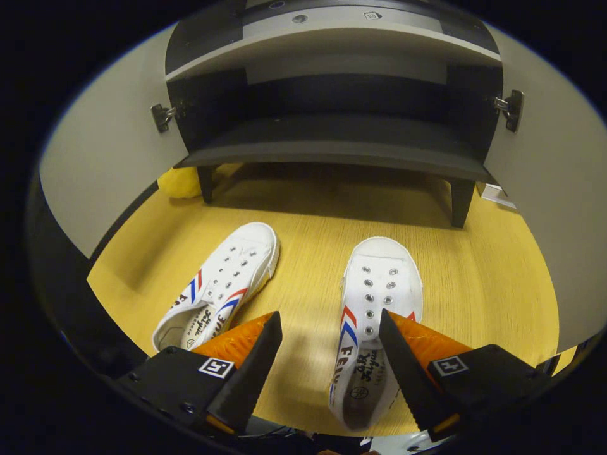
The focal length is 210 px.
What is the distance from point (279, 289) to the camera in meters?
0.227

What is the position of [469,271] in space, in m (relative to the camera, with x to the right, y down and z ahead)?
(0.218, 0.066, 0.192)

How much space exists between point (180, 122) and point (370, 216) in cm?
36.5

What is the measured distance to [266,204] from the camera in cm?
33.9

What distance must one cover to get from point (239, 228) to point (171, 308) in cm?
14.7

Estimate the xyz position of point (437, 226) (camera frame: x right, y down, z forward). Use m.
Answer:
(0.203, -0.003, 0.257)

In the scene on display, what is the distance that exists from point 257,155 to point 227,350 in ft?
0.769

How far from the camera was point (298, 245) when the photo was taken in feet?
0.886

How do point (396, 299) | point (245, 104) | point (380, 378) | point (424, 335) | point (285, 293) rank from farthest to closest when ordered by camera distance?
point (245, 104) → point (285, 293) → point (396, 299) → point (380, 378) → point (424, 335)

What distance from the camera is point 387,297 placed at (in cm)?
16.5

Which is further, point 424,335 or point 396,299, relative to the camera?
point 396,299

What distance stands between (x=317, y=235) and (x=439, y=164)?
0.189 metres

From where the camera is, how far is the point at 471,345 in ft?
0.402

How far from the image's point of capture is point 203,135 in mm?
307

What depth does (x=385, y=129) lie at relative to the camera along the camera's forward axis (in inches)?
10.31

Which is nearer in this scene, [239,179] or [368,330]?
[368,330]

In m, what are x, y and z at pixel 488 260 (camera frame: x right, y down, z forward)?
(0.266, 0.053, 0.194)

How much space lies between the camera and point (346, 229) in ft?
0.915

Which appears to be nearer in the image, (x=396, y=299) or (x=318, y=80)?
(x=396, y=299)

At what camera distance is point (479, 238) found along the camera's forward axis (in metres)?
0.224

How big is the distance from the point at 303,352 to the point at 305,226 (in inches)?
7.54

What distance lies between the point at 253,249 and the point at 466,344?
284mm

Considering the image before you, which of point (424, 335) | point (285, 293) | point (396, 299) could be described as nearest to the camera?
point (424, 335)
